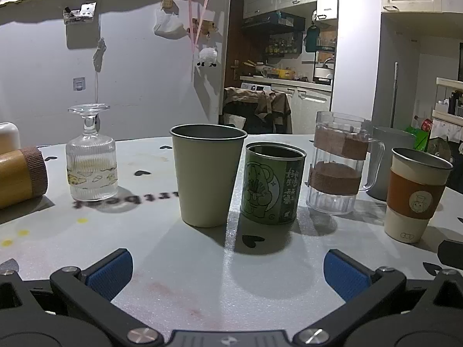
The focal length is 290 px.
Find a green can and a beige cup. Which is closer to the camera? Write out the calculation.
Green can: pixel (275, 165), depth ≈ 30.9 cm
Beige cup: pixel (206, 151), depth ≈ 27.5 cm
Compare the depths: 27.5 < 30.9
Closer: beige cup
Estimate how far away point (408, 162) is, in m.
0.27
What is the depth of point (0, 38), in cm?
81.5
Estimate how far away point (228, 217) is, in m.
0.35
